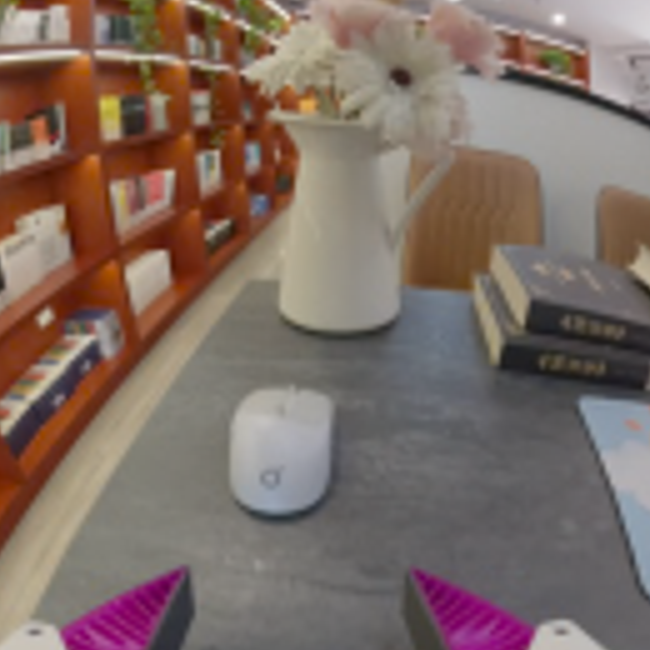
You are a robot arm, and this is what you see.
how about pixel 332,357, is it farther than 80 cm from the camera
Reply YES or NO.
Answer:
NO
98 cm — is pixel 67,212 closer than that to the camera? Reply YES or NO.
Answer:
NO
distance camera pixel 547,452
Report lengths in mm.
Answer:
It's 282 mm away.
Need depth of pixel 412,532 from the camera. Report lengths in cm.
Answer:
Estimated at 22.5 cm.
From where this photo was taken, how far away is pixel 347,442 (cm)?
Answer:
29.4 cm.
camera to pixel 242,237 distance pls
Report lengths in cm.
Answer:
It's 310.6 cm away.
